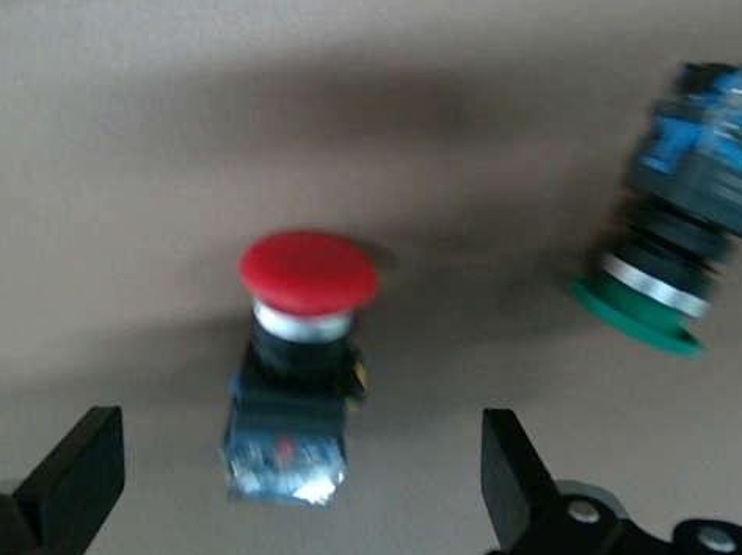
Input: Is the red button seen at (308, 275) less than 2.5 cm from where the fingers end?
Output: No
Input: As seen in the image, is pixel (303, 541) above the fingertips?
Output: No
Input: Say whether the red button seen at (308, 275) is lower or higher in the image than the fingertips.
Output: Higher
